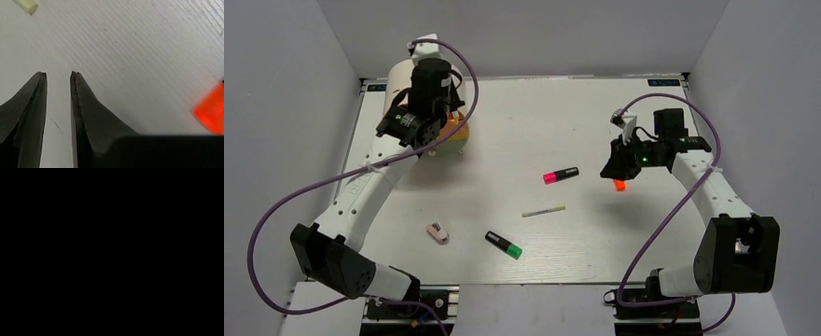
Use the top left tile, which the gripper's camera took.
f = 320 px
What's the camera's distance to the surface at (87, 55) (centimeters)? 27.7 cm.
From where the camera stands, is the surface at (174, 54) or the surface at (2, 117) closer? The surface at (2, 117).
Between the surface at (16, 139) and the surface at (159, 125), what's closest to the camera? The surface at (16, 139).
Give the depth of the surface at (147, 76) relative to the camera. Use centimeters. 26.8 cm.
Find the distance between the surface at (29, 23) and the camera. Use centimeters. 28.5 cm.
